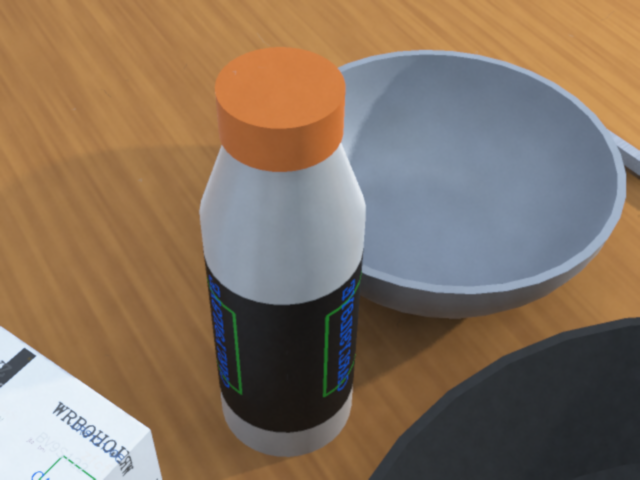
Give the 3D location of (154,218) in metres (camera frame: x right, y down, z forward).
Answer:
(-0.066, -0.009, 0.361)

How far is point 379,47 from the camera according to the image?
440mm

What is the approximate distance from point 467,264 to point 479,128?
64mm

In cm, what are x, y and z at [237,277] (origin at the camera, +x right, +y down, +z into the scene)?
(-2.1, 0.9, 22.9)

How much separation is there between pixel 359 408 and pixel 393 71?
5.55 inches

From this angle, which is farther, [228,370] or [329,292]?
[228,370]

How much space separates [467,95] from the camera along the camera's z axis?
372 mm

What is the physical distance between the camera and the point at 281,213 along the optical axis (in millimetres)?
215

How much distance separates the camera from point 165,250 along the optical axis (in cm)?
34.9

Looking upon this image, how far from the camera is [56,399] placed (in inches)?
8.59

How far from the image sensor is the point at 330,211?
22.0 cm

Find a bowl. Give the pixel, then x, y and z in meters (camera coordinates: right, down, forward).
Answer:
(474,182), at (0.063, -0.024, 0.371)

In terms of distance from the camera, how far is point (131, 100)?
0.410 metres

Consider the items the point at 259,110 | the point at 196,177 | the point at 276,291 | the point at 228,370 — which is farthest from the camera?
the point at 196,177

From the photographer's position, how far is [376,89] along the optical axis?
36.9 centimetres

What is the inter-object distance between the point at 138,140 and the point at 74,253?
67 mm

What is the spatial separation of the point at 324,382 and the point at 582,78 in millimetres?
234

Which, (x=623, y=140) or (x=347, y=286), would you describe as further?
(x=623, y=140)
